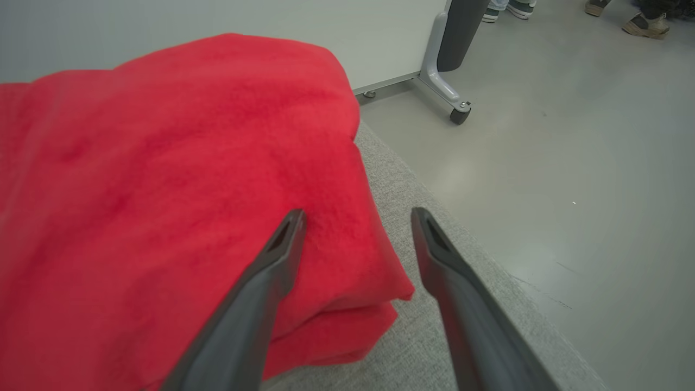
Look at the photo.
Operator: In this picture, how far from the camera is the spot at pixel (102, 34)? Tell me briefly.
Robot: Roughly 38.6 centimeters from the viewpoint.
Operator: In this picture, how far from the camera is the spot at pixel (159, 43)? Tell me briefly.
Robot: Roughly 43.3 centimeters from the viewpoint.
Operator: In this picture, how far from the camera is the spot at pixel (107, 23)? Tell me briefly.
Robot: Roughly 38.0 centimeters from the viewpoint.
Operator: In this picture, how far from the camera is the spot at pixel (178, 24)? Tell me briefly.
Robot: Roughly 42.6 centimeters from the viewpoint.
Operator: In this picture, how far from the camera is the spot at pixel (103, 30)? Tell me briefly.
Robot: Roughly 38.4 centimeters from the viewpoint.
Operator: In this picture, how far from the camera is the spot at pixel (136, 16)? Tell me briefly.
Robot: Roughly 39.1 centimeters from the viewpoint.
